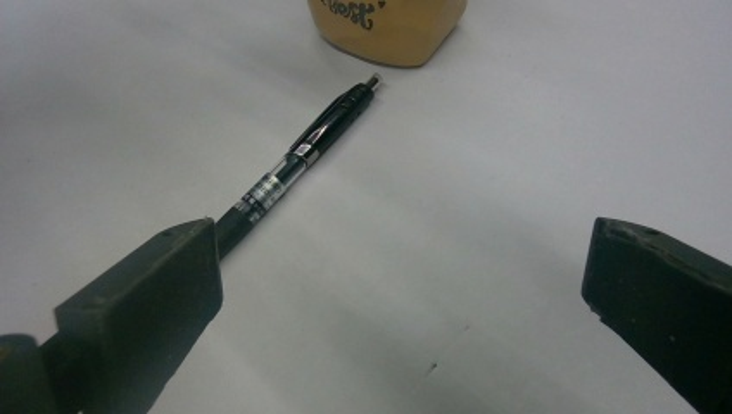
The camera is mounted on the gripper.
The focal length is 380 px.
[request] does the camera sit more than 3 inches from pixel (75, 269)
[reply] yes
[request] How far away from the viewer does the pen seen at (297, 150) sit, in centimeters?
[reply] 17.1 centimeters
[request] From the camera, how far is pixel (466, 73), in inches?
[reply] 7.6 inches
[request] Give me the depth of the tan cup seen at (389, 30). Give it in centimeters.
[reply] 17.8 centimeters
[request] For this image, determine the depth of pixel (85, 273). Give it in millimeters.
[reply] 164 millimeters
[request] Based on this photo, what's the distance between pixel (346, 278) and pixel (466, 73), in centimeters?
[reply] 12.3 centimeters
